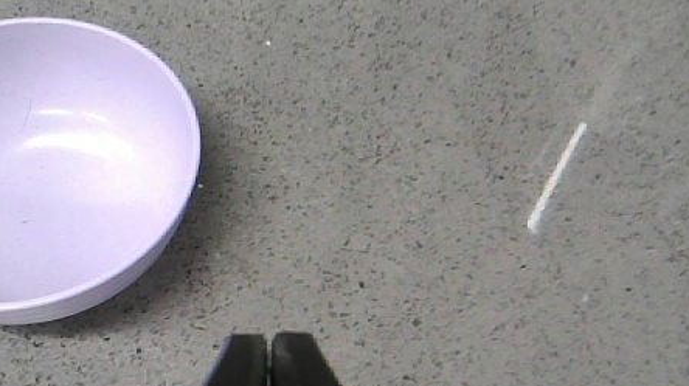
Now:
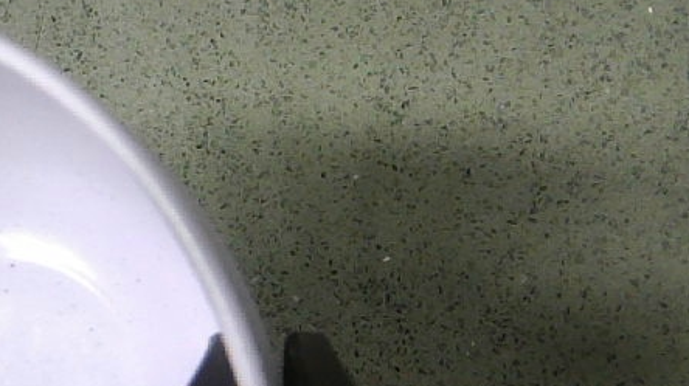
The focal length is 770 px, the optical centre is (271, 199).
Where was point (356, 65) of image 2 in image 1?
out of view
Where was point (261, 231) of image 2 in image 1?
hidden
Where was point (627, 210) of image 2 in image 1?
[420, 39]
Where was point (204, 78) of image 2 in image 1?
out of view
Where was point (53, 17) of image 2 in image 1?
out of view
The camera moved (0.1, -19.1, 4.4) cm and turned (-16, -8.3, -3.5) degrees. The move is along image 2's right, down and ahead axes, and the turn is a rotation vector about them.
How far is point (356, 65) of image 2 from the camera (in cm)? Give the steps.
Same point in image 1: out of view, so can't triangulate
Depth by eye: about 34.0 cm
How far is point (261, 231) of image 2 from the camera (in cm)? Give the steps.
Same point in image 1: hidden, so can't triangulate
Depth by eye: about 31.9 cm
